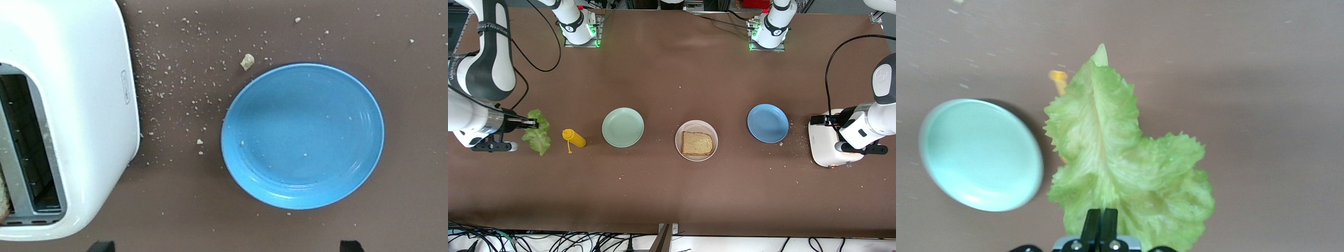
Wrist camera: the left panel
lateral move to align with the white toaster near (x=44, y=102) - left 15 cm
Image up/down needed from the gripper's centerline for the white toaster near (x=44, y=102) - up
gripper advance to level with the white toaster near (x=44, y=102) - 13 cm
